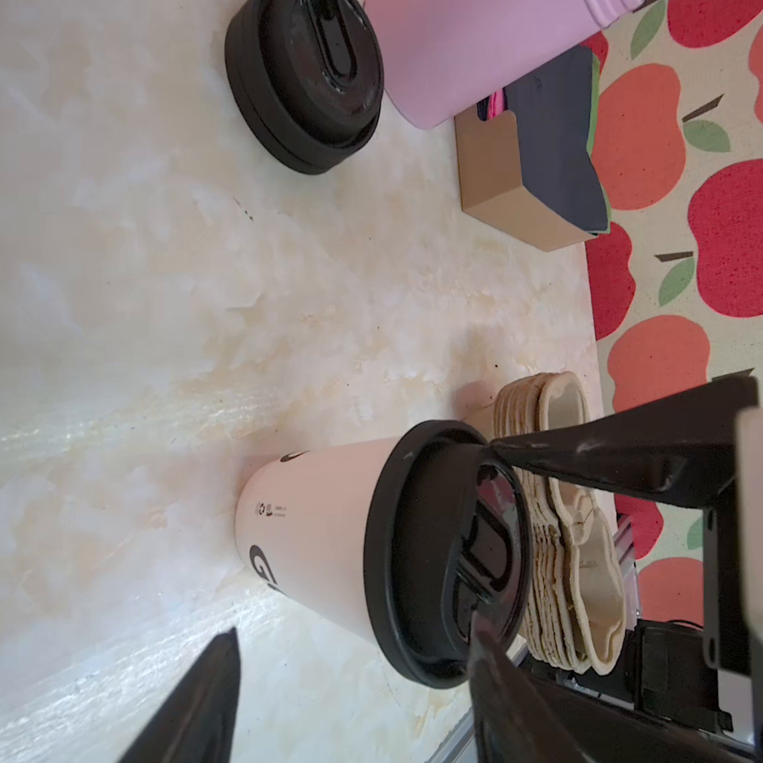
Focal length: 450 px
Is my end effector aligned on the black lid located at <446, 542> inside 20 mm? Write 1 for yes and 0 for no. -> 0
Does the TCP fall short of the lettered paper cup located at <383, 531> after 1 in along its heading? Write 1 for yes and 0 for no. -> 1
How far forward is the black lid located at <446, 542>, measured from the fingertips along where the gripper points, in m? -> ~0.04 m
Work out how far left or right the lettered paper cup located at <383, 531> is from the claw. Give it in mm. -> right by 11 mm
